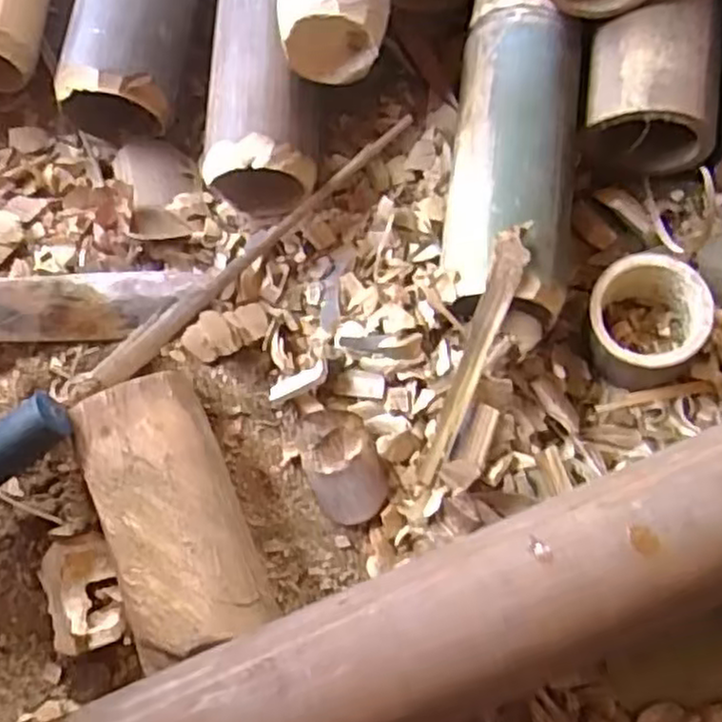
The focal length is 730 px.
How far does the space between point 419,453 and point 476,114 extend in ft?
0.629

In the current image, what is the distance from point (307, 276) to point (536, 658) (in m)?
0.246

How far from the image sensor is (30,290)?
42.8cm

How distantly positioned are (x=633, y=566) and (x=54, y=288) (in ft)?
1.115

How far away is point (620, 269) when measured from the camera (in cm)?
40.2

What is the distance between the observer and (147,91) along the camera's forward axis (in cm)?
41.6

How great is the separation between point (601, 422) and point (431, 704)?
19.2 cm

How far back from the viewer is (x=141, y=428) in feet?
1.225

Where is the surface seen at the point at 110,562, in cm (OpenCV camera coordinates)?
(-13.4, 10.8, 39.7)

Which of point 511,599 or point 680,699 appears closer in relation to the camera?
point 511,599

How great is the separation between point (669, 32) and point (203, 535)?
14.40 inches

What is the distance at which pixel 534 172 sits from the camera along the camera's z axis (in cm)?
38.3

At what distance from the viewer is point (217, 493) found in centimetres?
37.6

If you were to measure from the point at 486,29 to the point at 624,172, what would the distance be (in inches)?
4.85

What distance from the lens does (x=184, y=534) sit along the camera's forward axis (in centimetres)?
36.0

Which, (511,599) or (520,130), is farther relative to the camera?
(520,130)

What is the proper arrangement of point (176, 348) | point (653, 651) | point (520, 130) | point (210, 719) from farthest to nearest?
point (176, 348), point (520, 130), point (653, 651), point (210, 719)

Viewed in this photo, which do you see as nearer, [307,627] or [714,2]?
[307,627]

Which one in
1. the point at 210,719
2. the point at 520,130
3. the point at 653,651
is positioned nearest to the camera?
the point at 210,719

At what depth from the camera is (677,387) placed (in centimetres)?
41.2

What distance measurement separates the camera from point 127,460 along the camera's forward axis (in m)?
0.370

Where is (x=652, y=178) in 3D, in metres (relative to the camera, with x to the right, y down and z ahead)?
(0.183, -0.115, 0.459)

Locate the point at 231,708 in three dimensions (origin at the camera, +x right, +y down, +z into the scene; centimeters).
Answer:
(-5.2, 13.9, 29.7)
